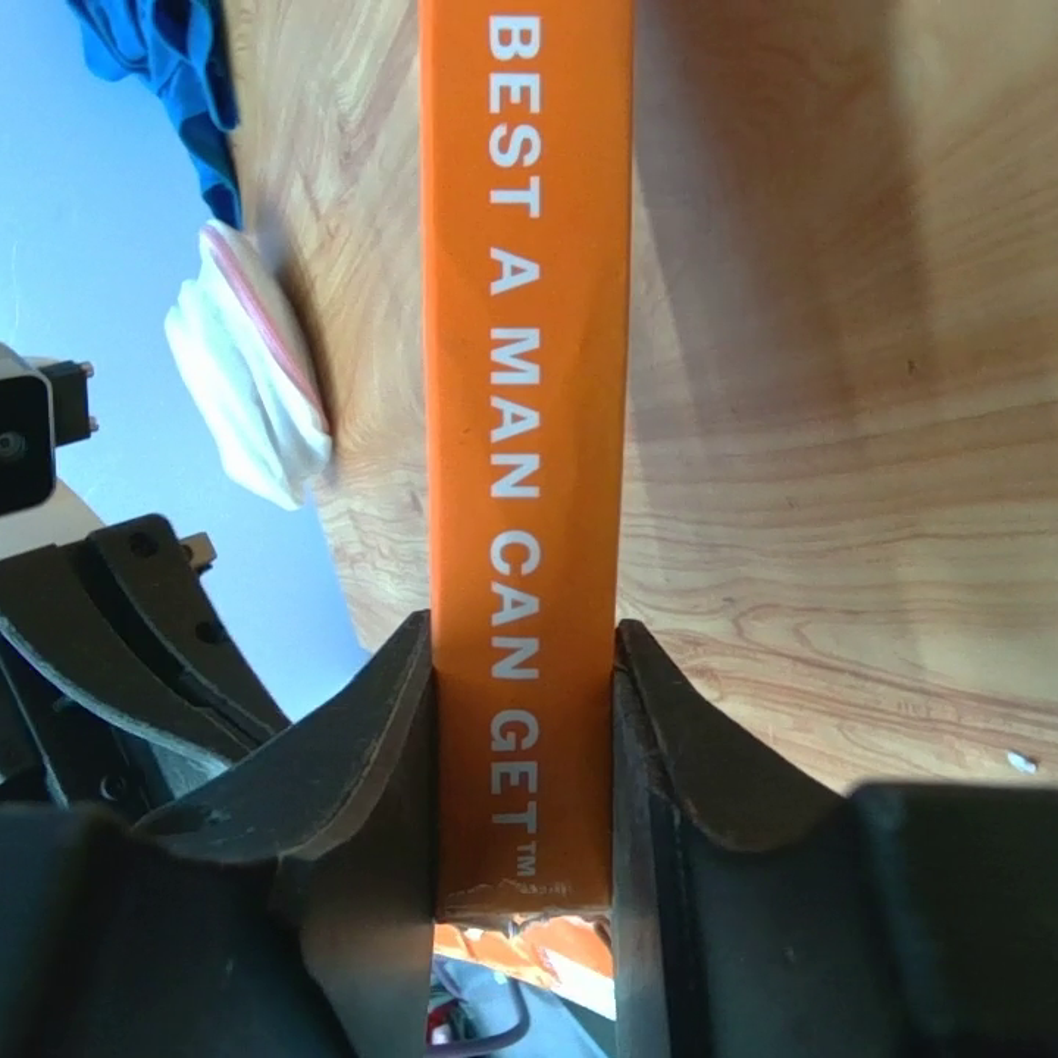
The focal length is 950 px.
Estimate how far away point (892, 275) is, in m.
0.15
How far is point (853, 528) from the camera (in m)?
0.18
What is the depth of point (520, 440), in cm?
11.1
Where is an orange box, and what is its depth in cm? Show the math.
Pixel: (525, 68)
Endpoints: (429, 461), (620, 461)
Size in the image = 620 - 429 = 191 px
Real size ≈ 2.2 cm
Depth = focal length · real size / size in the image = 950 · 2.2 / 191 = 10.9 cm
